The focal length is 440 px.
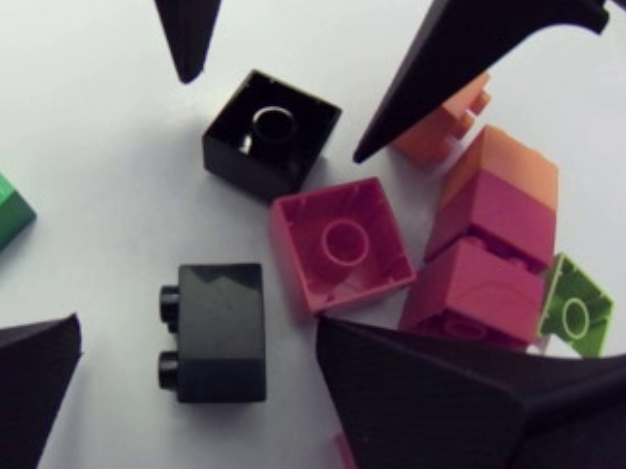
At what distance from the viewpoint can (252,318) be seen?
0.310 ft

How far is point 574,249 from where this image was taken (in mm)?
161

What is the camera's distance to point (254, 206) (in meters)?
0.139

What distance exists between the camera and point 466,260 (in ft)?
0.366

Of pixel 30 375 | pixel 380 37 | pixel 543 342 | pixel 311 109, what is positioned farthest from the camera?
pixel 380 37

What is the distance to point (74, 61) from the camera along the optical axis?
0.487 ft

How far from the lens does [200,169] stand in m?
0.140

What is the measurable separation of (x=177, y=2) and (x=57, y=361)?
0.321 feet

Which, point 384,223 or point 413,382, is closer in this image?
point 413,382

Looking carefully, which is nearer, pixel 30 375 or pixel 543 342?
pixel 30 375

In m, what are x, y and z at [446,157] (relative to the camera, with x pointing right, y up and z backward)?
(0.052, 0.028, -0.162)

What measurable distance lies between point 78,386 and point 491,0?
14.1 cm

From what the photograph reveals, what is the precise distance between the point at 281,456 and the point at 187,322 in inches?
2.07

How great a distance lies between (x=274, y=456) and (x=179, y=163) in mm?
97

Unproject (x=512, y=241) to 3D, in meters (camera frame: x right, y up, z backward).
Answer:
(0.058, -0.002, -0.117)

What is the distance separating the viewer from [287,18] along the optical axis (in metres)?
0.177

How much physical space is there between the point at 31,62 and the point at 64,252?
0.297 feet

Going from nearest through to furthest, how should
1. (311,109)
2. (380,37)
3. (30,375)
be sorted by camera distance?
(30,375) < (311,109) < (380,37)

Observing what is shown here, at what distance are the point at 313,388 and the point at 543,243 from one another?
8.0 centimetres

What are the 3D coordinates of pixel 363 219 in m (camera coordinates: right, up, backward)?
(0.015, 0.004, -0.132)

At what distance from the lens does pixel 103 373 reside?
0.110 m

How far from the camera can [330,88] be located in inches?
6.49

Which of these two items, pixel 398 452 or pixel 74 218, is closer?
pixel 398 452
